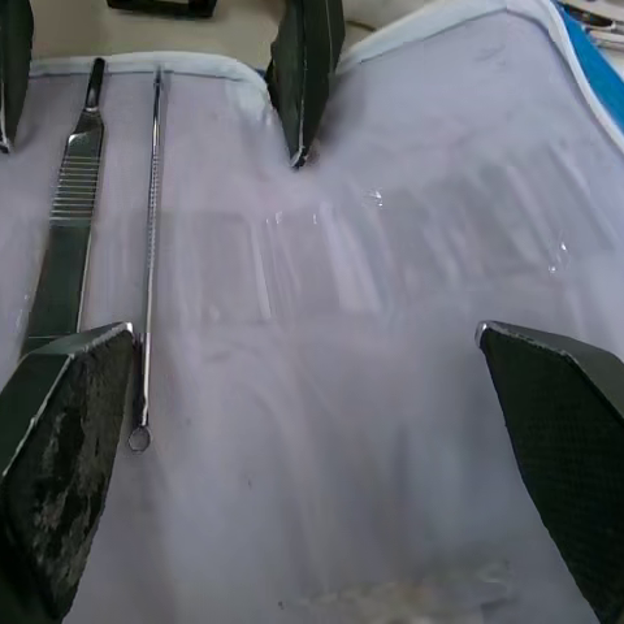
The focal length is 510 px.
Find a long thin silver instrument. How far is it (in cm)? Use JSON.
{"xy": [59, 295], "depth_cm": 11.7}
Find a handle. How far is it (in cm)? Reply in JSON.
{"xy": [94, 87], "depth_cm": 15.3}
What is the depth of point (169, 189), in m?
0.137
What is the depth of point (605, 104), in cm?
13.0
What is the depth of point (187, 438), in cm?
10.3
